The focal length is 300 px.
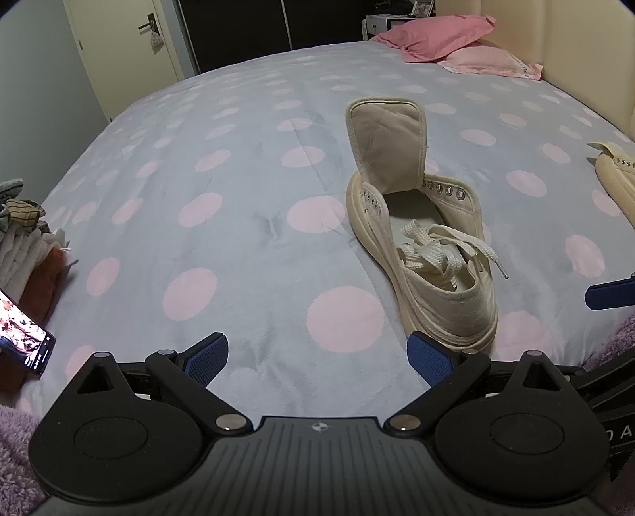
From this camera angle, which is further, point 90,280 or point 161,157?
point 161,157

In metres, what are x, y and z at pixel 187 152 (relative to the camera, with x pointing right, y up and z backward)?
(-0.289, 0.249, -0.569)

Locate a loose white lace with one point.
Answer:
[432,251]

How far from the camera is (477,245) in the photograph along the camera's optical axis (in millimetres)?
211

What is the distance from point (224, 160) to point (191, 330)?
343 millimetres

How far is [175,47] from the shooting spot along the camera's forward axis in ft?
5.726

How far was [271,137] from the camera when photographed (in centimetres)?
53.9

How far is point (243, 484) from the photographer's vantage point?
4.0 cm

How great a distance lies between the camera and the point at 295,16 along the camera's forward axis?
1.797m

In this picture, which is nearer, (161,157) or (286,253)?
(286,253)

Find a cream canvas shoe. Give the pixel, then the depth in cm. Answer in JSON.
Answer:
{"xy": [448, 294], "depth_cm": 18.2}

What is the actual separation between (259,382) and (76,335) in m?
0.289

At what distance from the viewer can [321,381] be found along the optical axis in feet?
0.799

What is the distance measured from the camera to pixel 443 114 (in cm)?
54.2

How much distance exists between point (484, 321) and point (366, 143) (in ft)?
0.652

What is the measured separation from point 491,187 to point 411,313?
27.5 cm

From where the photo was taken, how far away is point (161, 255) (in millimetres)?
368

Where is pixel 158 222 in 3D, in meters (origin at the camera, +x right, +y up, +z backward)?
(-0.254, 0.068, -0.416)

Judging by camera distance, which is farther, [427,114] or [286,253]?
[427,114]
